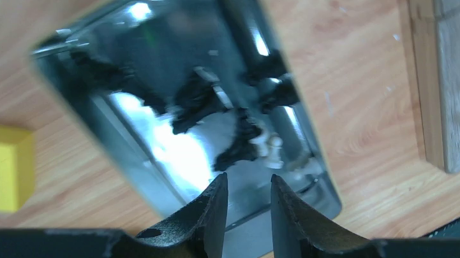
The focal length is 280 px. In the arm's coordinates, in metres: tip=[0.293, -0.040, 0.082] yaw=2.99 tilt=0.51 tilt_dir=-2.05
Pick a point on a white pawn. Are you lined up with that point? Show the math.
White pawn: pixel (274, 162)
Where the gripper would land: (233, 135)
Gap right in the picture ≈ 0.033 m
Gap up in the picture ≈ -0.027 m
Picture right, in the arm's axes = (cos(yaw), sin(yaw)) = (cos(2.99), sin(2.99)) = (-0.989, 0.151)
Picture up, in the arm's axes = (-sin(yaw), cos(yaw)) = (-0.151, -0.989)
Move = gap right · picture right + gap up · picture up = 0.033 · (-0.989, 0.151) + (-0.027) · (-0.151, -0.989) = (-0.029, 0.032) m
Target = tip + move = (0.293, -0.040) + (-0.029, 0.032) = (0.264, -0.008) m
Length of the move = √((-0.029)² + 0.032²) = 0.043 m
Lined up (within 0.02 m)? 0.043 ≥ 0.02, so no
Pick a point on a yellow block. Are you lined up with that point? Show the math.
Yellow block: pixel (5, 153)
Where the gripper would land: (233, 135)
Gap right in the picture ≈ -0.142 m
Gap up in the picture ≈ 0.005 m, after correcting for the viewing angle (in raw pixels, the point is below the landing spot)
Picture right, in the arm's axes = (cos(yaw), sin(yaw)) = (cos(2.99), sin(2.99)) = (-0.989, 0.151)
Picture up, in the arm's axes = (-sin(yaw), cos(yaw)) = (-0.151, -0.989)
Move = gap right · picture right + gap up · picture up = -0.142 · (-0.989, 0.151) + 0.005 · (-0.151, -0.989) = (0.140, -0.026) m
Target = tip + move = (0.293, -0.040) + (0.140, -0.026) = (0.433, -0.066) m
Length of the move = √(0.140² + (-0.026)²) = 0.142 m
Lined up (within 0.02 m)? 0.142 ≥ 0.02, so no
